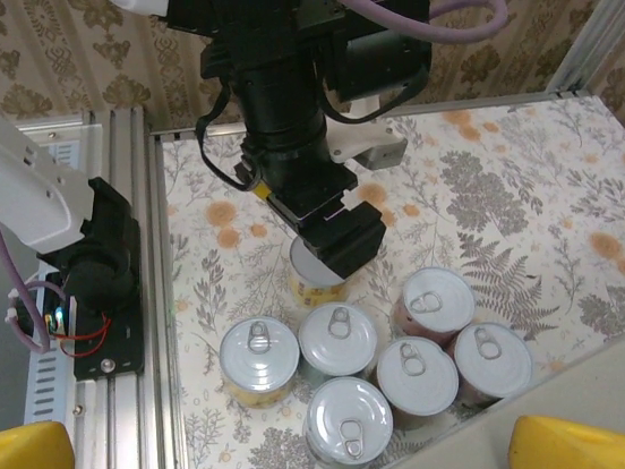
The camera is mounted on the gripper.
### Does the pink-labelled can at (435, 306) fit in 4 centimetres of space side to side?
A) Yes
B) No
B)

### From this vantage point, how far off is the floral cloth at (518, 197)?
A) 26.6 centimetres
B) 90.1 centimetres
C) 39.9 centimetres
D) 60.0 centimetres
D)

### Tell me how far it is between the yellow can at (317, 286) and the pink-labelled can at (435, 306).
A) 12.0 centimetres
B) 5.6 centimetres
A)

